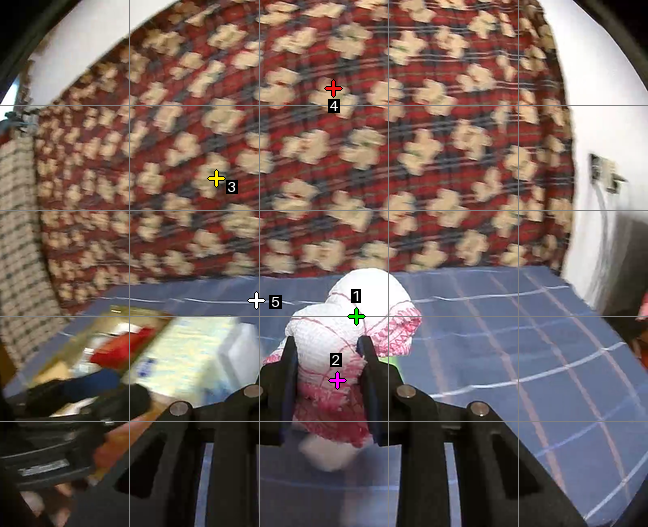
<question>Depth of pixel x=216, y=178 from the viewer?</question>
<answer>roughly 39.9 cm</answer>
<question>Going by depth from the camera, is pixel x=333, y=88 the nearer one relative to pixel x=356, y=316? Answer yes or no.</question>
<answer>no</answer>
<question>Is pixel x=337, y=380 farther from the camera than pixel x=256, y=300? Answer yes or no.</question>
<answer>no</answer>
